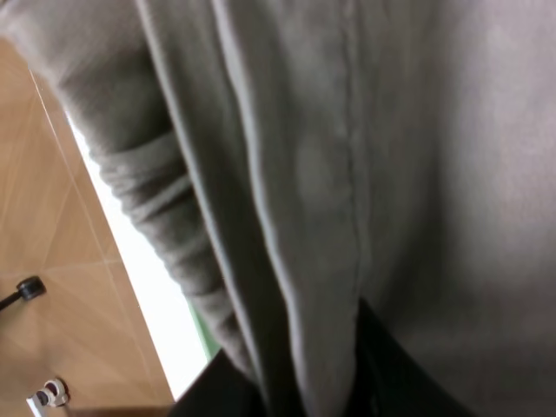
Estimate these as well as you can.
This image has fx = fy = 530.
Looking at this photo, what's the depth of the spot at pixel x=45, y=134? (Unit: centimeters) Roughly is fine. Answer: 98 centimetres
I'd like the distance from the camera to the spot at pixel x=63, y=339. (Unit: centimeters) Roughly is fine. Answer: 118 centimetres
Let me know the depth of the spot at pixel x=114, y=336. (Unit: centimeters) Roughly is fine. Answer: 112 centimetres
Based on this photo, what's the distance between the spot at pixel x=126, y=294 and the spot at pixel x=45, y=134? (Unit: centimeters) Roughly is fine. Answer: 34 centimetres
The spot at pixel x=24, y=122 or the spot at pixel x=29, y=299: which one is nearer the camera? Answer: The spot at pixel x=24, y=122
